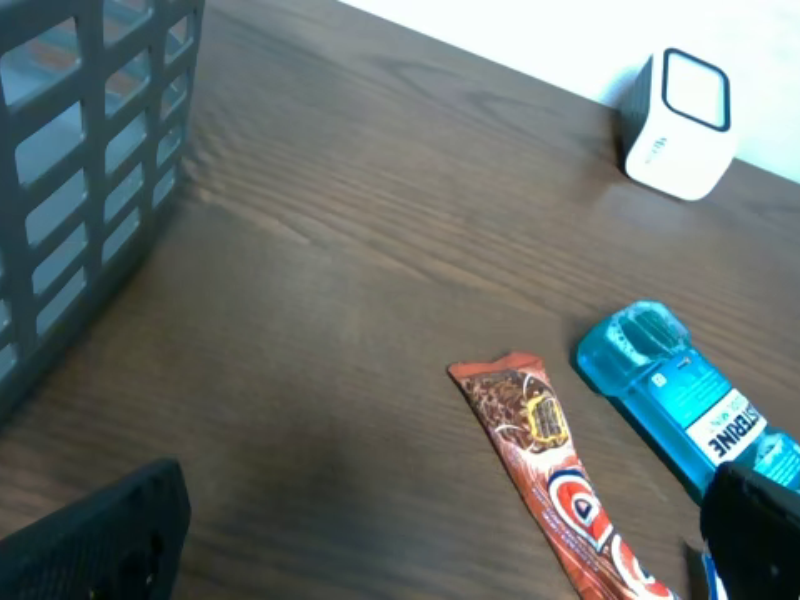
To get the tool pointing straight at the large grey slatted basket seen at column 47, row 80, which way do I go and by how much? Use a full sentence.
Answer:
0.099 metres to the left and 0.063 metres up should do it.
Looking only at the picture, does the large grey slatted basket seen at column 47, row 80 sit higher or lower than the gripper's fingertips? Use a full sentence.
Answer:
In the picture, the large grey slatted basket seen at column 47, row 80 appears higher than the gripper's fingertips.
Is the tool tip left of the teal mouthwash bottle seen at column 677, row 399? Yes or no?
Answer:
Yes
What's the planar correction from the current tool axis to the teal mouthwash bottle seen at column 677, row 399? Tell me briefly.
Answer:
You'd move 0.125 metres to the right and 0.099 metres down.
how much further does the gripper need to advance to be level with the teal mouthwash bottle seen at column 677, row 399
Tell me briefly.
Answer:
Roughly 0.162 metres ahead of the tips.
